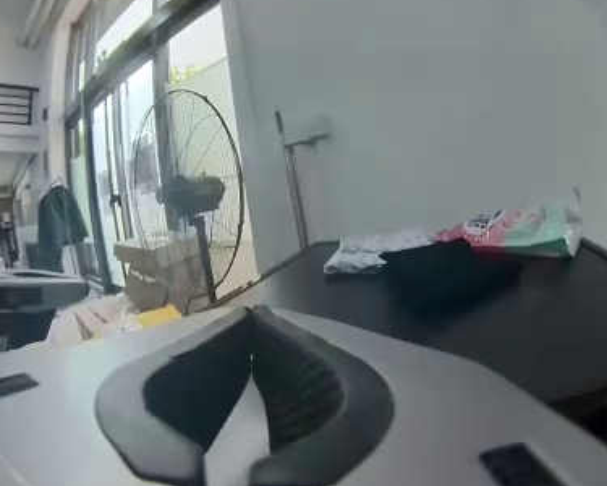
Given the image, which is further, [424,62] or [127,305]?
[127,305]

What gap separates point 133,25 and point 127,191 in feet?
6.44

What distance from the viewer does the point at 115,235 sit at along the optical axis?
2293mm

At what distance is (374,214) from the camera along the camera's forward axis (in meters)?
0.91

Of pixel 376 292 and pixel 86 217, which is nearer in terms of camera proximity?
pixel 376 292

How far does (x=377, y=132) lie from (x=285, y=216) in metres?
0.49

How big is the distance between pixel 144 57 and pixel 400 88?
2.40 meters

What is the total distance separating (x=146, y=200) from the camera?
196.1 centimetres

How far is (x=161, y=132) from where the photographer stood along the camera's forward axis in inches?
66.46

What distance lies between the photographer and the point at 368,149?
0.86 m

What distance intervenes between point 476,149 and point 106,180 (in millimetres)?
3305

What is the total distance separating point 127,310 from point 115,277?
2.03m

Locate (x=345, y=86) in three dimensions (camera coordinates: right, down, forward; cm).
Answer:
(18.5, -58.1, 82.2)

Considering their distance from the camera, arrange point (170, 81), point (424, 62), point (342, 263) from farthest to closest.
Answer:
point (170, 81), point (424, 62), point (342, 263)

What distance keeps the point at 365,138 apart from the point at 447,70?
15.39 inches

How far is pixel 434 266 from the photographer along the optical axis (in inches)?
13.13

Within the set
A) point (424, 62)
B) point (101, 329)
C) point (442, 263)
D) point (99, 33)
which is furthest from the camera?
point (99, 33)

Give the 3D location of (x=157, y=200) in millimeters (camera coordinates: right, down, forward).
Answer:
(-1278, -339, 1890)

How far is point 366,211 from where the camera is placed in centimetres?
92.1

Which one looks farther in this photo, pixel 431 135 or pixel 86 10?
pixel 86 10

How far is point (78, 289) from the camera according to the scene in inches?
7.72

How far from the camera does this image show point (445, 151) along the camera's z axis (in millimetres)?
773

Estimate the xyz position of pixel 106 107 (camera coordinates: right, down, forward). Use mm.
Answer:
(-2310, -1521, 1984)
